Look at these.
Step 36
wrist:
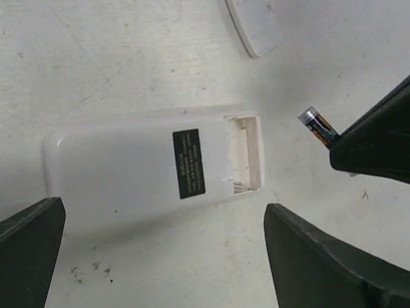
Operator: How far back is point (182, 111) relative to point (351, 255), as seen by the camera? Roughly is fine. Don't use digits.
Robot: fourteen centimetres
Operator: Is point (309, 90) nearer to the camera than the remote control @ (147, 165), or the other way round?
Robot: the remote control @ (147, 165)
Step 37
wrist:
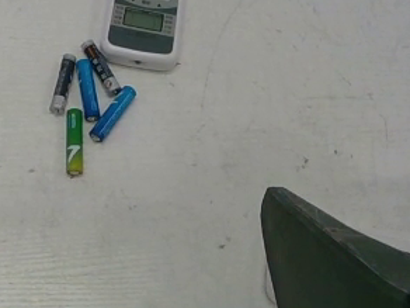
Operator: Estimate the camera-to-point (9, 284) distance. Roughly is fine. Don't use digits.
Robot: thirty centimetres
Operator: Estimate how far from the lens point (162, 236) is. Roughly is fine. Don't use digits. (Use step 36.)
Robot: twenty-three centimetres
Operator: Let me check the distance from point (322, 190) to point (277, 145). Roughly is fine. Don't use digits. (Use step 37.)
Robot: four centimetres
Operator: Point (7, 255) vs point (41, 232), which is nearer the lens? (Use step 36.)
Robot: point (7, 255)
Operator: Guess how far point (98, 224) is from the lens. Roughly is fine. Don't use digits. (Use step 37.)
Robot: thirty-three centimetres
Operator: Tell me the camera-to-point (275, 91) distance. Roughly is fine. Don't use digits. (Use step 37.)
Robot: thirty-nine centimetres
